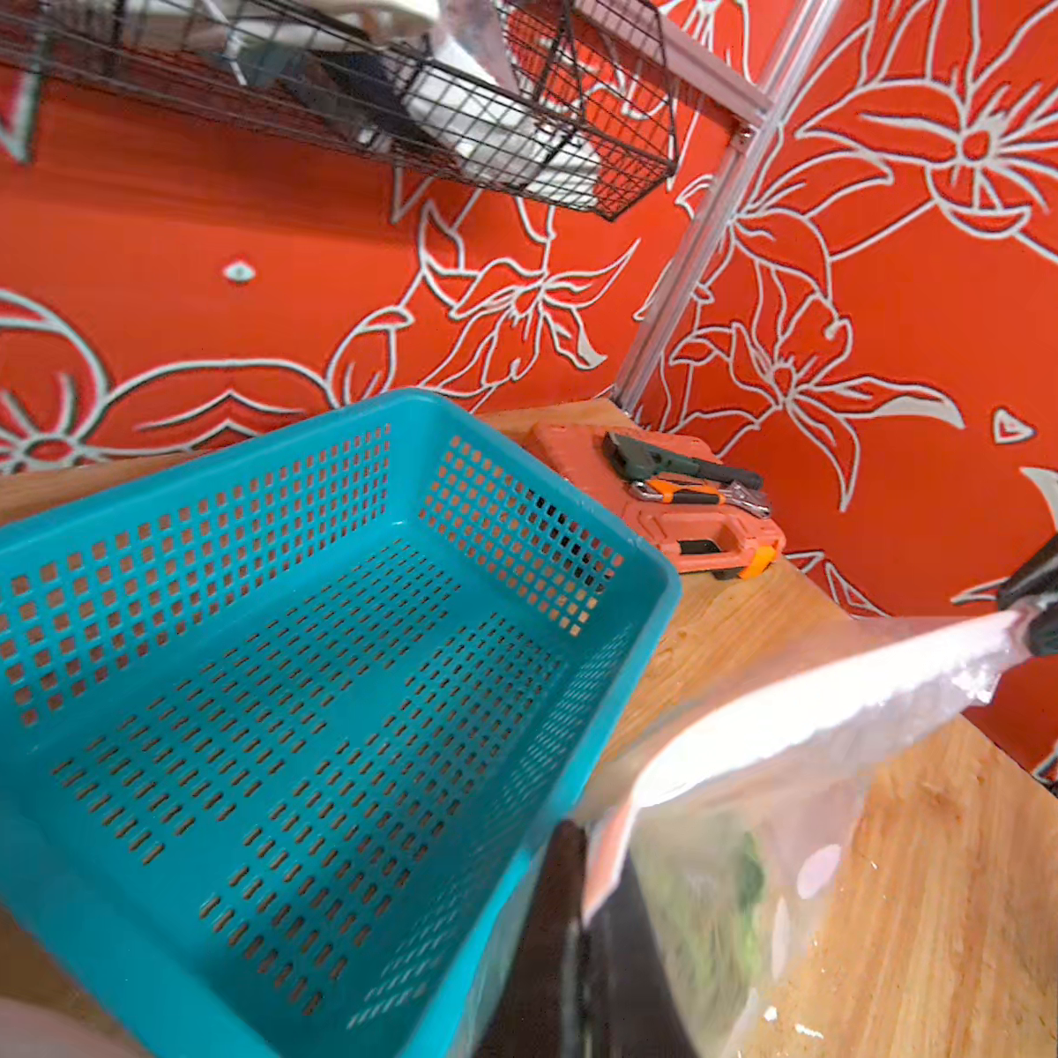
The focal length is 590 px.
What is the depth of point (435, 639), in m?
0.43
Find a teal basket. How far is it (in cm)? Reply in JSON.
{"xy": [236, 707], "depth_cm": 34.1}
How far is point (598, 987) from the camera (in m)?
0.07
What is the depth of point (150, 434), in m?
0.46
